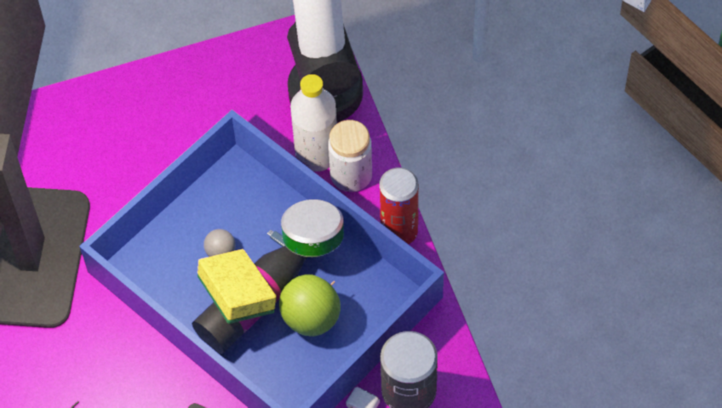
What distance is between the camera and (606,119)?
12.500 feet

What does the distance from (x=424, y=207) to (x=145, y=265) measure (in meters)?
1.200

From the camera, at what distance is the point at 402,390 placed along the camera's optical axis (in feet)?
7.885

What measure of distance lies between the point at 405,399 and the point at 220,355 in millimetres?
252

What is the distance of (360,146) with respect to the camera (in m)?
2.564

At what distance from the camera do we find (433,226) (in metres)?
3.688

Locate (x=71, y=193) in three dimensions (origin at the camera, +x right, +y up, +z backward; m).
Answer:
(-0.416, 0.015, -2.649)

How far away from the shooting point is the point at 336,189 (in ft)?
8.421

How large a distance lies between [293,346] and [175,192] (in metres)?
0.295

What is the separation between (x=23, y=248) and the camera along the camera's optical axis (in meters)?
2.529

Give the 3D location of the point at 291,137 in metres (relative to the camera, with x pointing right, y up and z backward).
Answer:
(-0.102, 0.098, -2.702)

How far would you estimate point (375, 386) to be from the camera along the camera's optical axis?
249.5 cm

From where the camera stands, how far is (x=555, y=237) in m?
3.670

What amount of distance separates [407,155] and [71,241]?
1281 millimetres

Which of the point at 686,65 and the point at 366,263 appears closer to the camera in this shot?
the point at 366,263

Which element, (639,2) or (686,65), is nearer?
(639,2)

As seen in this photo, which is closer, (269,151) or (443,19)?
(269,151)
